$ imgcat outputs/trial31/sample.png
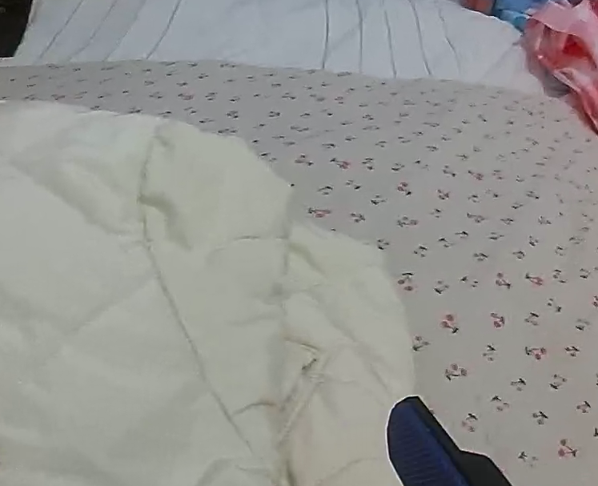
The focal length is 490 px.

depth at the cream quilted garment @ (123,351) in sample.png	0.155 m
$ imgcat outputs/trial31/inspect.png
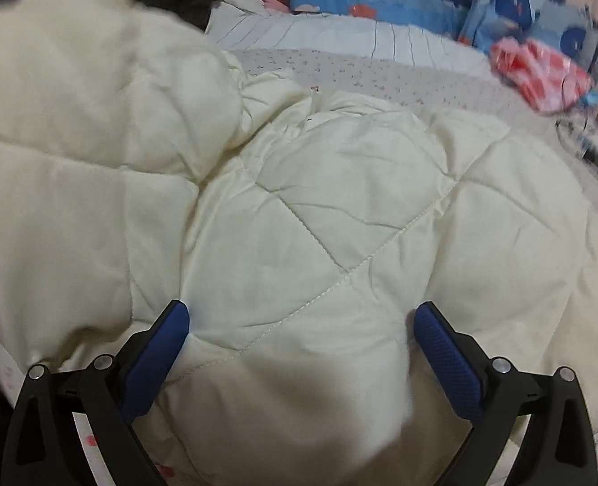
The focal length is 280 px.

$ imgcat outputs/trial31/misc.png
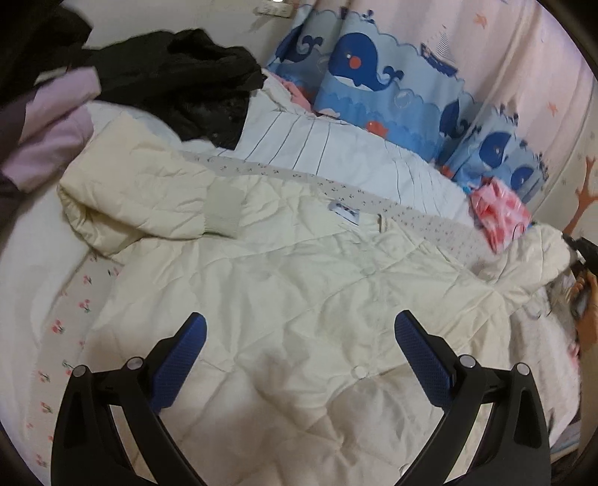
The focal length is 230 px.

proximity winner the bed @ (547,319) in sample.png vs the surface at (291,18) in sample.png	the bed @ (547,319) in sample.png
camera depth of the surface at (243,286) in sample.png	0.200 m
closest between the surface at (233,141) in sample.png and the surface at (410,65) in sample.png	the surface at (233,141) in sample.png
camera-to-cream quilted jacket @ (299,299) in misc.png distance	0.244 m
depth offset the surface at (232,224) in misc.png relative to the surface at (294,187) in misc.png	-0.122 m
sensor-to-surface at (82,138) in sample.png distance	0.219 m
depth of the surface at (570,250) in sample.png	0.436 m
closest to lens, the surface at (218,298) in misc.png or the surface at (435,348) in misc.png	the surface at (435,348) in misc.png
